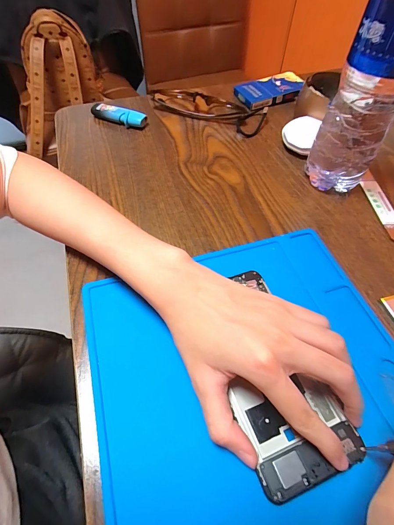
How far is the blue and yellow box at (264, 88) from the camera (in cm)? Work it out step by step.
Endpoints: (236, 99), (304, 82)
Real span ≈ 10.7 cm
Span in pixels = sqrt((304 - 236)^2 + (99 - 82)^2) = 70 px
Focal length ≈ 290 px
Depth = focal length * real span / span in pixels = 290 * 10.7 / 70 = 44.3 cm
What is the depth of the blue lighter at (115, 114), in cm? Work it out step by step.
Endpoints: (90, 109), (147, 123)
Real span ≈ 8.1 cm
Span in pixels = sqrt((147 - 90)^2 + (123 - 109)^2) = 59 px
Depth = focal length * real span / span in pixels = 290 * 8.1 / 59 = 39.8 cm
